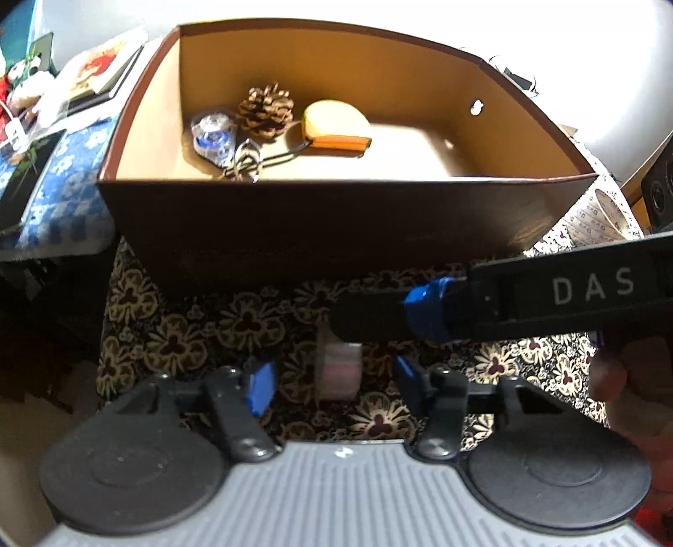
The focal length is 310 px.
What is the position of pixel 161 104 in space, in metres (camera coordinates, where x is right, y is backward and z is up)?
(-0.129, -0.164, 0.122)

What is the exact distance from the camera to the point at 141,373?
150 mm

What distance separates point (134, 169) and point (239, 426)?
0.131m

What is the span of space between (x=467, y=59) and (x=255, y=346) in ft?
1.116

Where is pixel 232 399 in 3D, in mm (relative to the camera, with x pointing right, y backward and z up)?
(-32, -80, -34)

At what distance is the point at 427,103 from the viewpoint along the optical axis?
1.008 feet

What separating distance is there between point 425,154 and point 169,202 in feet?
0.877

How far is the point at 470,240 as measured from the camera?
0.651 ft

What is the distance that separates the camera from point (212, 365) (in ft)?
0.534

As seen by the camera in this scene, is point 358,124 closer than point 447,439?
No

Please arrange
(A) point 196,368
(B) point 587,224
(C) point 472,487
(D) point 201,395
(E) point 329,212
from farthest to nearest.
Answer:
(B) point 587,224 → (A) point 196,368 → (E) point 329,212 → (D) point 201,395 → (C) point 472,487

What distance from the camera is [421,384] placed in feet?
0.328

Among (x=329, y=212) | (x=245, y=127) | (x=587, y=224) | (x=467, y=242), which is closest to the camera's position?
(x=329, y=212)

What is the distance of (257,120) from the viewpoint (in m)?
0.234

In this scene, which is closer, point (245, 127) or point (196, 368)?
point (196, 368)

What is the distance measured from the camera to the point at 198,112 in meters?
0.245

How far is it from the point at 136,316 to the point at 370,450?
0.174 meters

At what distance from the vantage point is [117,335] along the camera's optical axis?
0.157m

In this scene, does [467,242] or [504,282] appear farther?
[467,242]

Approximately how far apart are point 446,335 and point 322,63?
27.3cm

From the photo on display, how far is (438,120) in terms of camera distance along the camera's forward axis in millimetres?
330

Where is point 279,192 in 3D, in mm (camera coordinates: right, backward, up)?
(-24, -106, 31)
